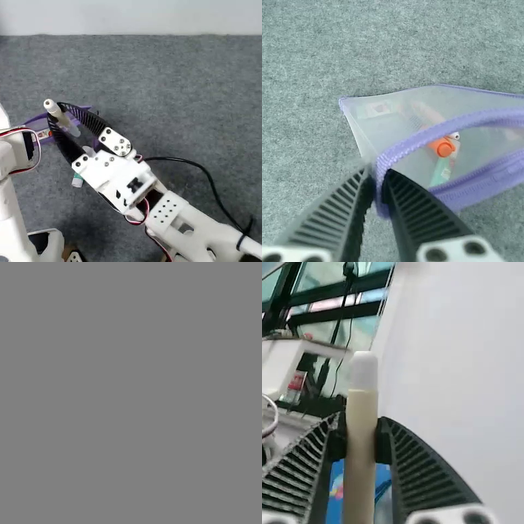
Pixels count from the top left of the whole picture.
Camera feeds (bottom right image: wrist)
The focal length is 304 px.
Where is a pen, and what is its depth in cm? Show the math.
Position in the image: (360, 456)
Edges: (347, 437), (374, 438)
Span in pixels = sqrt((374 - 347)**2 + (438 - 437)**2) = 27 px
Actual span ~ 1.1 cm
Depth = focal length * actual span / span in pixels = 304 * 1.1 / 27 = 12.4 cm
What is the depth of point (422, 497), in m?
0.081
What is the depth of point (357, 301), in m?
1.075
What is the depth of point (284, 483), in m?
0.083
